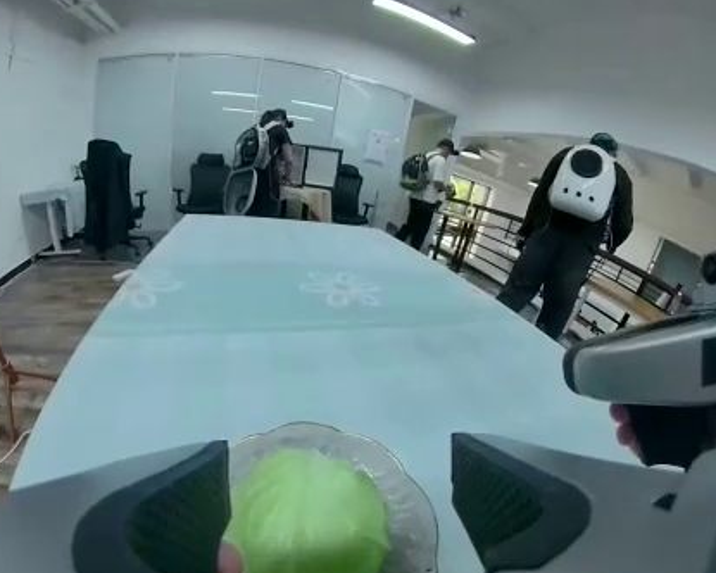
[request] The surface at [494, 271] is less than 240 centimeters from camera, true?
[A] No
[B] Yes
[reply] [A]
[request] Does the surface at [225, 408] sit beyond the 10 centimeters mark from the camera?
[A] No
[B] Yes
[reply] [B]
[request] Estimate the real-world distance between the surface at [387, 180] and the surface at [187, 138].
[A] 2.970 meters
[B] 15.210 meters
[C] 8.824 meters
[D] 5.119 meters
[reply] [A]
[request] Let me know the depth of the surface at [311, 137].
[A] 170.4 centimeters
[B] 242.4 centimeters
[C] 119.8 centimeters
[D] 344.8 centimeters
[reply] [D]
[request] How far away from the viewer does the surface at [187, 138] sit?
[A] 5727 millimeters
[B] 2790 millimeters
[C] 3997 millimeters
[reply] [B]
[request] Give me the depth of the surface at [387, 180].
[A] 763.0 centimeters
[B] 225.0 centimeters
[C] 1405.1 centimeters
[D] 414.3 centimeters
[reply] [D]
